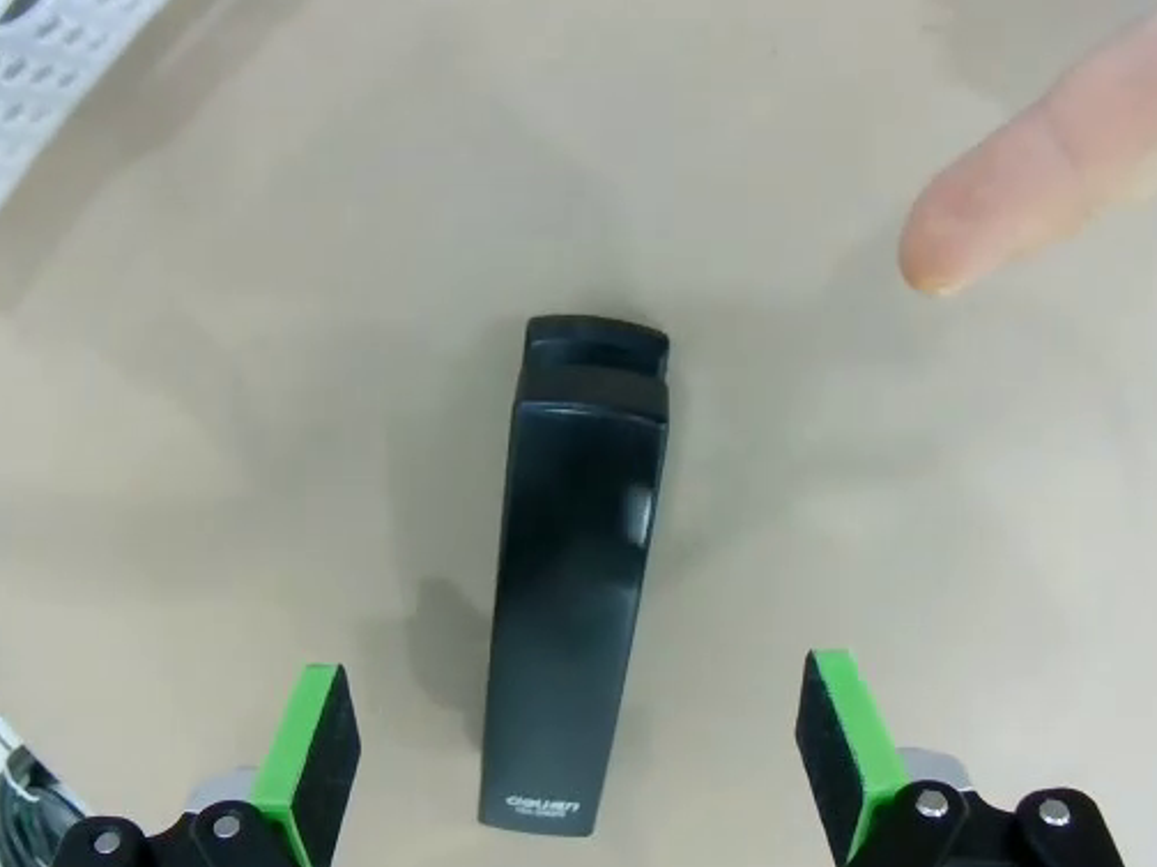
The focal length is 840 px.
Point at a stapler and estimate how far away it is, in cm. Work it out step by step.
Pixel: (578, 562)
Opposite edges: (498, 565), (641, 587)
Size in the image = √((641 - 498)² + (587 - 565)²) = 145 px
Physical size ≈ 2.7 cm
Depth = focal length × physical size / size in the image = 840 × 2.7 / 145 = 15.6 cm
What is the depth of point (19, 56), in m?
0.138
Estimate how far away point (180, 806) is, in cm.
22.6
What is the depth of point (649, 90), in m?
0.178
